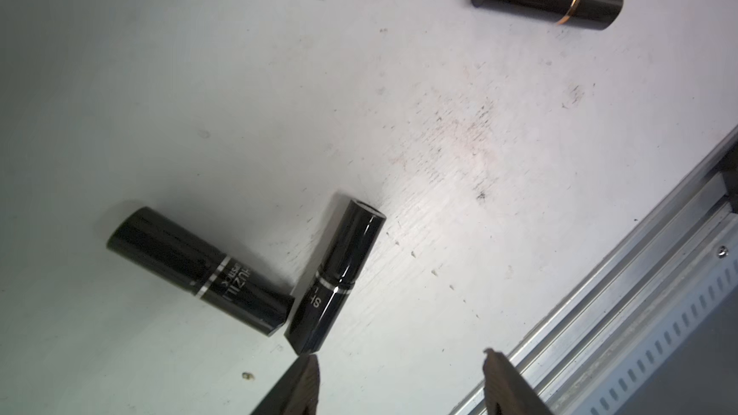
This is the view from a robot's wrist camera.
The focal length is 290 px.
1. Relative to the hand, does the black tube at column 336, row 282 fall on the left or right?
Left
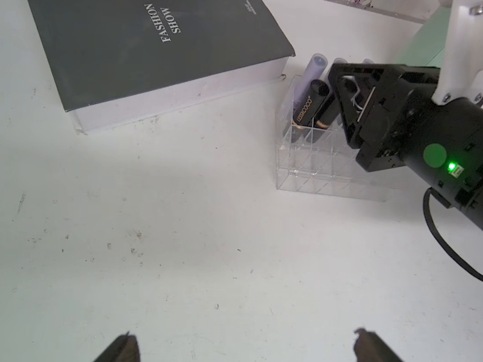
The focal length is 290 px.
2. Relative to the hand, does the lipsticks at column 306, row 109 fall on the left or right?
Right
